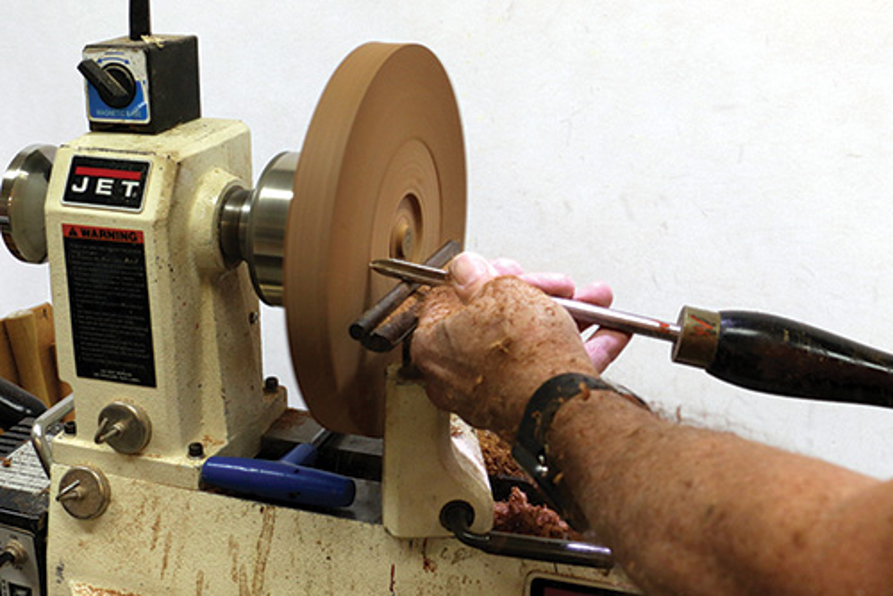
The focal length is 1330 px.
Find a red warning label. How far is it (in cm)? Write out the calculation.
Pixel: (109, 304)
Edge pixels: (95, 227), (124, 382)
Size in pixels = √((124 − 95)² + (382 − 227)²) = 158 px
True size ≈ 9.3 cm
Distance = focal length × true size / size in pixels = 1330 × 9.3 / 158 = 78.3 cm
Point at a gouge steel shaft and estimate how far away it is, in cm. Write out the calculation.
Pixel: (572, 306)
Edge pixels: (372, 263), (679, 331)
Size in pixels = √((679 − 372)² + (331 − 263)²) = 314 px
True size ≈ 17.4 cm
Distance = focal length × true size / size in pixels = 1330 × 17.4 / 314 = 73.7 cm
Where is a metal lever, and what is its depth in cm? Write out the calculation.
Pixel: (522, 543)
Edge pixels: (442, 521), (613, 564)
Size in pixels = √((613 − 442)² + (564 − 521)²) = 176 px
True size ≈ 9.9 cm
Distance = focal length × true size / size in pixels = 1330 × 9.9 / 176 = 74.8 cm
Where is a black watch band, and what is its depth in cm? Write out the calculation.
Pixel: (538, 434)
Edge pixels: (552, 507), (561, 375)
Size in pixels = √((561 − 552)² + (507 − 375)²) = 132 px
True size ≈ 6.5 cm
Distance = focal length × true size / size in pixels = 1330 × 6.5 / 132 = 65.5 cm
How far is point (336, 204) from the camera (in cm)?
69.5
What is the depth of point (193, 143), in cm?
78.6
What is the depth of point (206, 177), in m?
0.790
